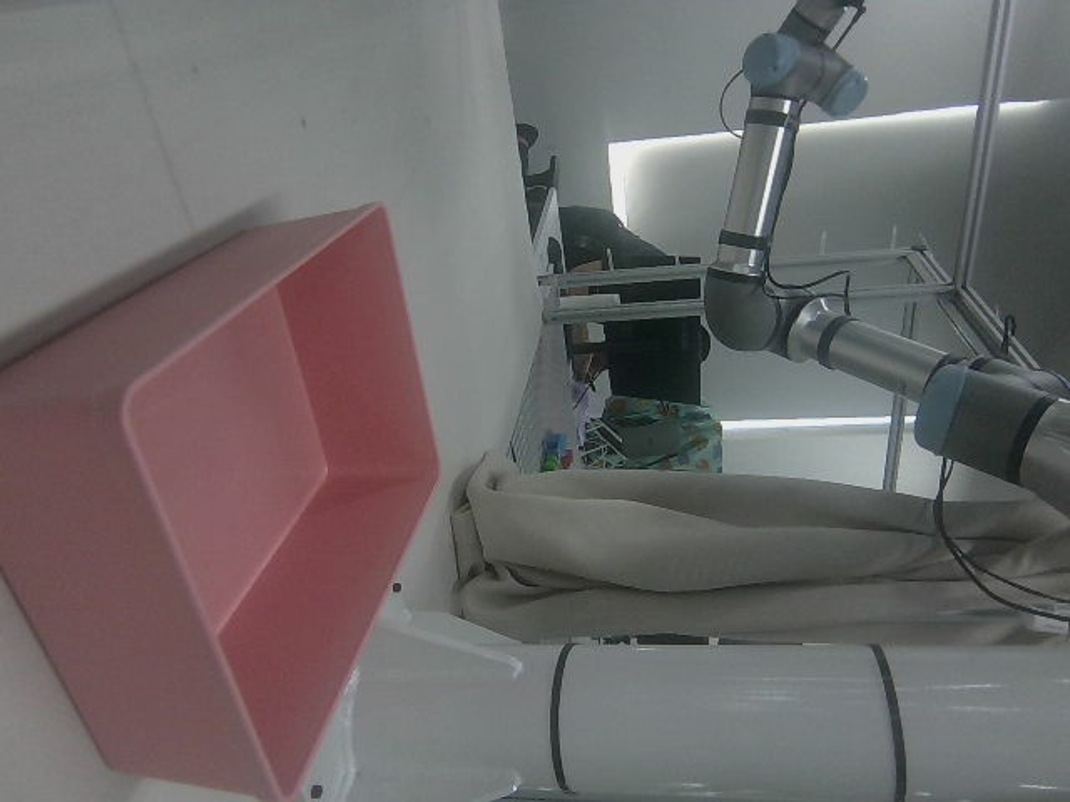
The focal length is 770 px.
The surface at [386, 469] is 2.1 inches above the tabletop.
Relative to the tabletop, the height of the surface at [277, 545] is 0.0 inches.
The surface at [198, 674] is 3.4 inches above the tabletop.
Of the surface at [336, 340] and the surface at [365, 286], the surface at [365, 286] is higher.
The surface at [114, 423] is 3.9 inches above the tabletop.
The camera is 12.0 inches above the tabletop.
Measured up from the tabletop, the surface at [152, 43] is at 0.0 inches.
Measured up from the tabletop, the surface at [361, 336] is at 2.4 inches.
